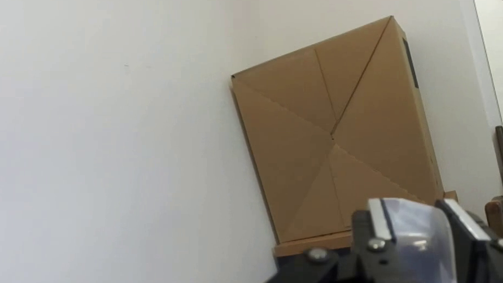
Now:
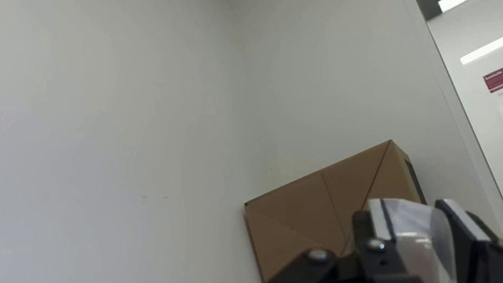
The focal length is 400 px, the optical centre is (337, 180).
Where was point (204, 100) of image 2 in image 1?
out of view
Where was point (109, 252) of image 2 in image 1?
[99, 128]
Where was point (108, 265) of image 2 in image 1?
[100, 141]
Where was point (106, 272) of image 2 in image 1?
[99, 148]
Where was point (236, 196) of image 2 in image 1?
[221, 67]
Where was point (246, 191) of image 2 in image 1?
[230, 62]
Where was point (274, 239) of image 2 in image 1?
[263, 116]
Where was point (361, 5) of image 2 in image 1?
out of view
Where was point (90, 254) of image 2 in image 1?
[80, 130]
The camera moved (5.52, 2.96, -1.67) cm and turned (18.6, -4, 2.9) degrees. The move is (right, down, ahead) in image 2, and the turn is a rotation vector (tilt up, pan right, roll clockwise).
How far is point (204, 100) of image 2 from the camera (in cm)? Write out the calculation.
In image 1: out of view, so can't triangulate
Estimated depth ≈ 129.9 cm
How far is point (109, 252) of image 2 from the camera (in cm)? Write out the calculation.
In image 1: (99, 128)
Lens distortion: small
Without the rotation = (99, 128) rotated by (-18.6, 4, -2.9) degrees = (133, 270)
Shift in x = 133 − 109 = 24 px
Pixels from centre = 133 − 337 = -204 px
Depth = (focal length × move right − pixels from centre × move ahead) / shift = (400 × 5.52 − (-204) × (-1.67)) / 24 = (2208 − 340.68) / 24 = 1867.32 / 24 = 77.8 cm
